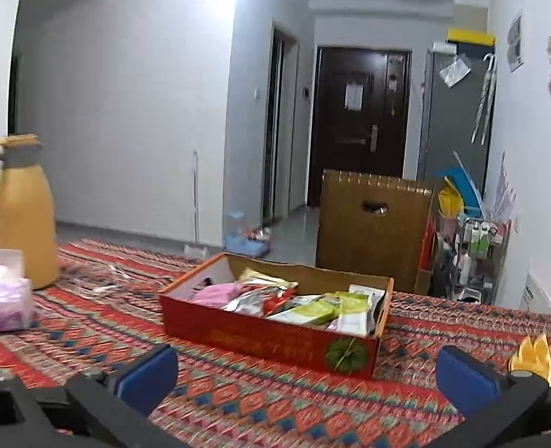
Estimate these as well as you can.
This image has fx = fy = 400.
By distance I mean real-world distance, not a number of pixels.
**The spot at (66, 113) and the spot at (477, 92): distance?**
around 148.2 in

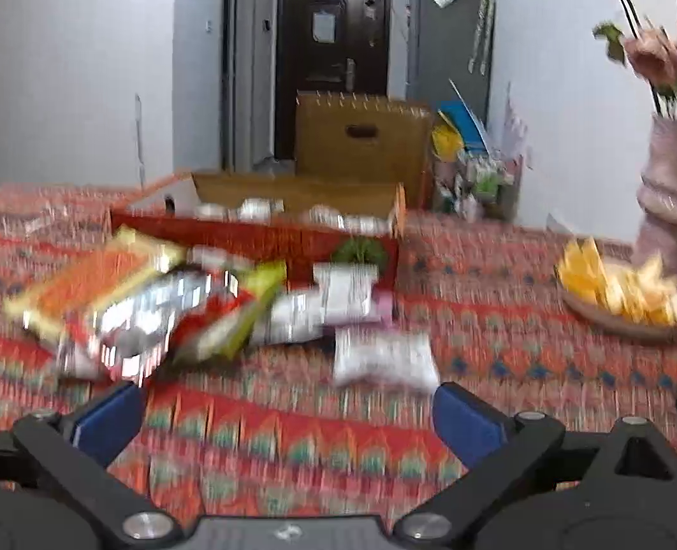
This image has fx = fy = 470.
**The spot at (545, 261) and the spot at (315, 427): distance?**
around 18.0 in

